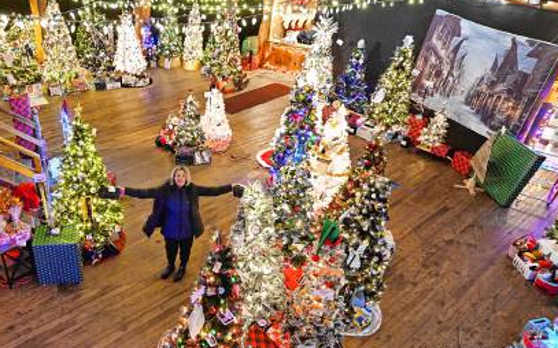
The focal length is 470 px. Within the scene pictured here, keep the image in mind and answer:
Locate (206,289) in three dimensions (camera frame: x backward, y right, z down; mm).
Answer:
(-3906, -635, 1003)

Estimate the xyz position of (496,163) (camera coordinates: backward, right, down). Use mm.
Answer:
(-9962, 3895, -93)

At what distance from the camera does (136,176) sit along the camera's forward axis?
8632 mm

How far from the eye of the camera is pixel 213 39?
12.8 m

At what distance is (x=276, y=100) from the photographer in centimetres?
1337

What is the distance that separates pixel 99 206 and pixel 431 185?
6633 millimetres

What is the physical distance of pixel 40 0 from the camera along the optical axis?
39.0 feet

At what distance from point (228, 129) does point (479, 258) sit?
5.11m

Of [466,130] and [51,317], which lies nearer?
[51,317]

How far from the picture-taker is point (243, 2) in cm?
1554

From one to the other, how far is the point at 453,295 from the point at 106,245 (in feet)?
16.5

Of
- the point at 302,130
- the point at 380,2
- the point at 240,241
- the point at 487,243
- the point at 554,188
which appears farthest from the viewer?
the point at 380,2

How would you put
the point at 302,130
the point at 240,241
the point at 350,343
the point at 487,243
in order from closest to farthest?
1. the point at 240,241
2. the point at 350,343
3. the point at 302,130
4. the point at 487,243

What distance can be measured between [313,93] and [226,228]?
94.9 inches

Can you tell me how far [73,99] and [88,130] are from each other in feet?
21.4

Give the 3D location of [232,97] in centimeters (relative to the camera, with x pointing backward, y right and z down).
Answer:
(-1332, -140, -205)

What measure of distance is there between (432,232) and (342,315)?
384 cm

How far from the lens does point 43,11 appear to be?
12.0 meters

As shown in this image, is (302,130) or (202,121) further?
(202,121)

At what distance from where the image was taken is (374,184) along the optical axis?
210 inches

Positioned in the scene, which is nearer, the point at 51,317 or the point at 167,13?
the point at 51,317

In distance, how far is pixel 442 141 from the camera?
449 inches

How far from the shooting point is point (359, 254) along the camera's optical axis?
5.49 m
